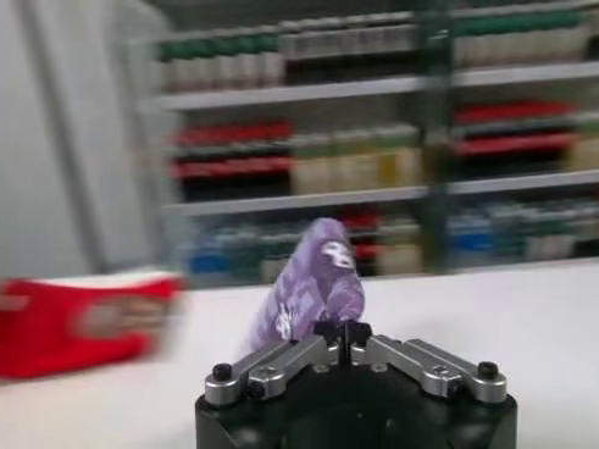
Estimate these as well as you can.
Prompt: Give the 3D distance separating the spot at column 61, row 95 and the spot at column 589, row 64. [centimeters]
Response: Roughly 205.1 cm

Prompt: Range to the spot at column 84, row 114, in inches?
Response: Roughly 72.0 in

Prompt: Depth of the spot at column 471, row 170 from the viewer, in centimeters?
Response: Roughly 137.9 cm

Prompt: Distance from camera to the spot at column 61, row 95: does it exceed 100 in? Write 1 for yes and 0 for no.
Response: 0

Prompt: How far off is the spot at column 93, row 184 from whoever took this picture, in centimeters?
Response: Roughly 193.7 cm

